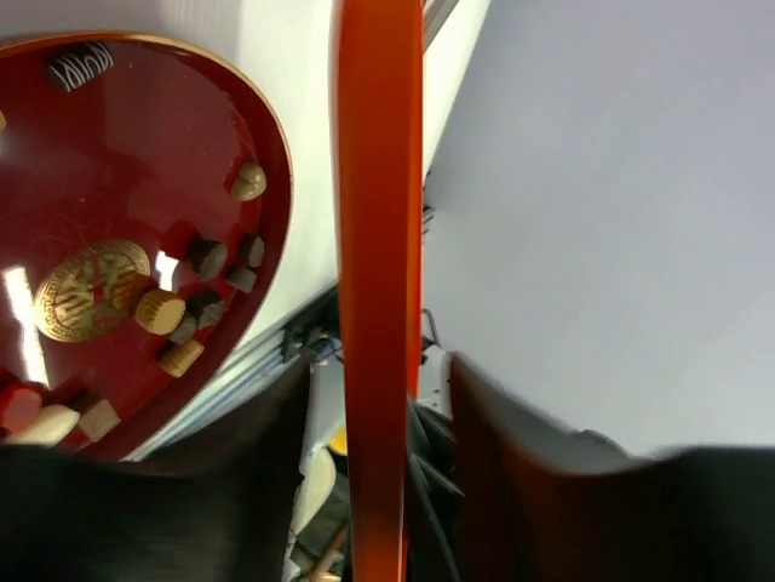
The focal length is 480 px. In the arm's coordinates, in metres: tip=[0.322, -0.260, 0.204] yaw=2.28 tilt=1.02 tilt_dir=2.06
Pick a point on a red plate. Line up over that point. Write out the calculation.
Red plate: at (130, 158)
Spot straight below the gripper: (8, 134)
Error right in the image ≈ 0.038 m
Error up in the image ≈ -0.046 m
Image right, in the arm's axes = (cos(yaw), sin(yaw)) = (cos(2.28), sin(2.28)) = (-0.651, 0.759)
Image up, in the arm's axes = (-sin(yaw), cos(yaw)) = (-0.759, -0.651)
Move = error right * image right + error up * image up = 0.038 * (-0.651, 0.759) + (-0.046) * (-0.759, -0.651) = (0.010, 0.059) m
New position = tip + move = (0.322, -0.260) + (0.010, 0.059) = (0.332, -0.201) m
Distance to move = sqrt(0.010^2 + 0.059^2) = 0.060 m
Lined up to begin with (within 0.02 m)? 0.060 >= 0.02, so no
